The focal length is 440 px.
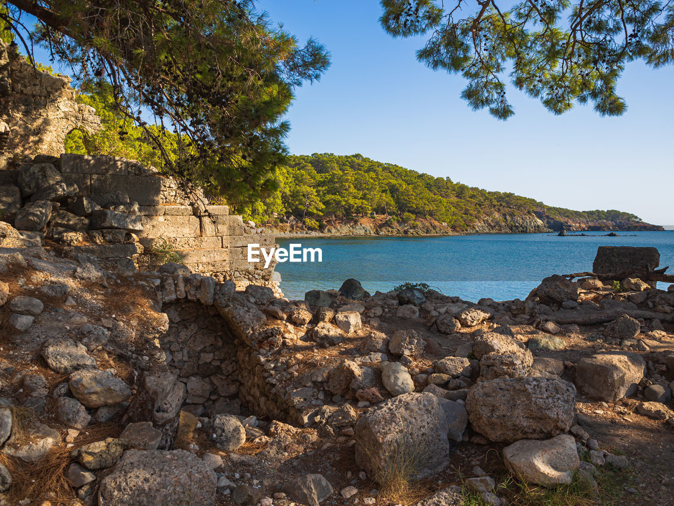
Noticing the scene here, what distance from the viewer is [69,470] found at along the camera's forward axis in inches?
107

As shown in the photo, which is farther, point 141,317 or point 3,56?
point 3,56

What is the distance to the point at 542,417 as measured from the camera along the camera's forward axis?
10.2 ft

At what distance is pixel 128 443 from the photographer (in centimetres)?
298

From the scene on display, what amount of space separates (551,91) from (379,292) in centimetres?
512

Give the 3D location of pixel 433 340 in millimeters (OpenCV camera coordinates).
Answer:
(1187, 1078, 5406)

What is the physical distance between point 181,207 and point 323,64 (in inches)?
208

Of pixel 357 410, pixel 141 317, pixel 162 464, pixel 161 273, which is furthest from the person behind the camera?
pixel 161 273

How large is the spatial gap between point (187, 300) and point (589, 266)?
4512 centimetres

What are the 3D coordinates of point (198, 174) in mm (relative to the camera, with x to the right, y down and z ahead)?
(-2455, -1390, 7828)

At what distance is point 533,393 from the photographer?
318 cm

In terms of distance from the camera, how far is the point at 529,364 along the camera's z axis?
4177 mm

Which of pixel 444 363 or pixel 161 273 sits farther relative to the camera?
pixel 161 273

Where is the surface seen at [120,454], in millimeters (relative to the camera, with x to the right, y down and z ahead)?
(-1397, 1298, 2852)

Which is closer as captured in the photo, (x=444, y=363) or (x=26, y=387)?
(x=26, y=387)

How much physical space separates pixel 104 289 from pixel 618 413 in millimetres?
5515

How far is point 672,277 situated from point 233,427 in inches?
294

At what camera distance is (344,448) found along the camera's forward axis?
355 centimetres

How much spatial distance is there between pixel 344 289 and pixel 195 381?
267 centimetres

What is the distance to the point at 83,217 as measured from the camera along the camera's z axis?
8046mm

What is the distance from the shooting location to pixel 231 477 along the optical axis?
3093 mm

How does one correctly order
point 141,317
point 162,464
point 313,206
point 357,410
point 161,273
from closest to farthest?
point 162,464 → point 357,410 → point 141,317 → point 161,273 → point 313,206

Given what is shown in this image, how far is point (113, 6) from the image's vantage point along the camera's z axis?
6.08 metres
